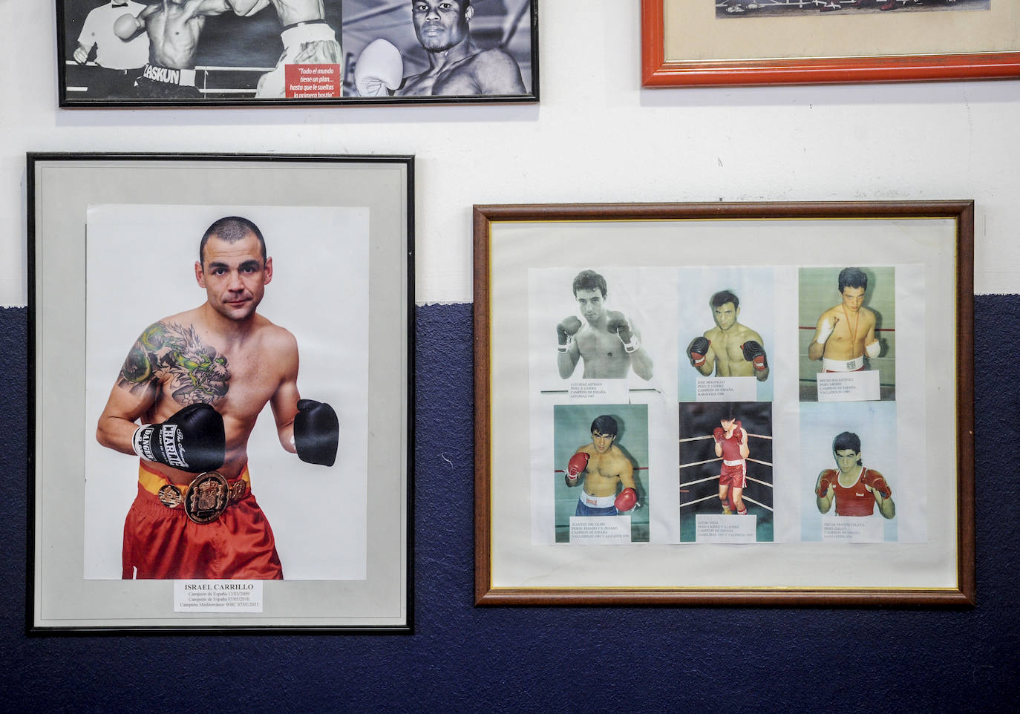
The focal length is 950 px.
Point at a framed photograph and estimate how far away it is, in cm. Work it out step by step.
Pixel: (723, 401)
Edge pixels: (474, 401), (972, 405)
Size in the image = sqrt((972 - 474)^2 + (405 - 401)^2) = 498 px
Physical size ≈ 65.9 cm
Depth = focal length * physical size / size in the image = 950 * 65.9 / 498 = 125.7 cm
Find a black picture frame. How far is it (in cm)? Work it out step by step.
Pixel: (308, 492)
Edge pixels: (218, 157), (239, 630)
Size in the image = sqrt((239 - 218)^2 + (630 - 157)^2) = 473 px
Physical size ≈ 62.6 cm
Depth = focal length * physical size / size in the image = 950 * 62.6 / 473 = 125.7 cm
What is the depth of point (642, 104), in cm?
126.5
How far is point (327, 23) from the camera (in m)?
1.249
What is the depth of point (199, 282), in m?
1.251
